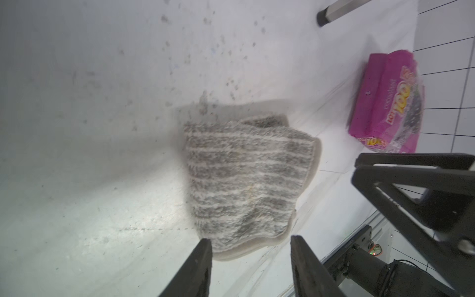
Gripper tips nearest to the cloth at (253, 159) or the purple snack packet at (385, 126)?

The closer one is the cloth.

